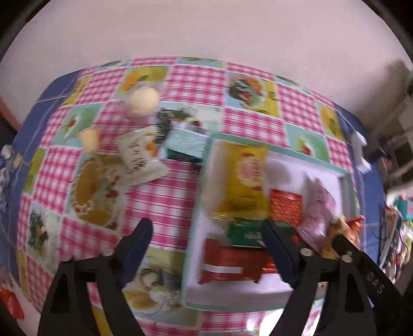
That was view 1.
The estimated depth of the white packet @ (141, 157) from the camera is 20.5 centimetres.
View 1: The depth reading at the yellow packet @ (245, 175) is 17.6 centimetres.
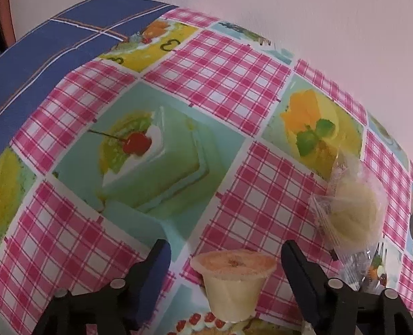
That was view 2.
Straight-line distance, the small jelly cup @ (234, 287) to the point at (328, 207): 9.3 centimetres.
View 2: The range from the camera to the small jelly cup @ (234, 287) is 8.3 centimetres.
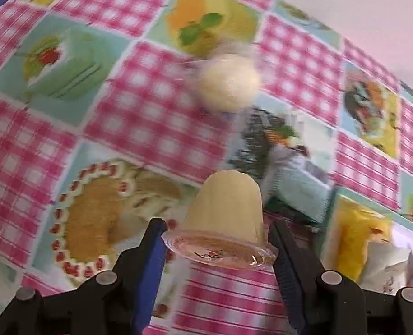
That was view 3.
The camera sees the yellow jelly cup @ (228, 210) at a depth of 10.8 centimetres.
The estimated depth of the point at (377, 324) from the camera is 6.2 centimetres.
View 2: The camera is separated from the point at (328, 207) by 12.9 centimetres.
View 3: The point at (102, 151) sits 22.1 centimetres from the camera.
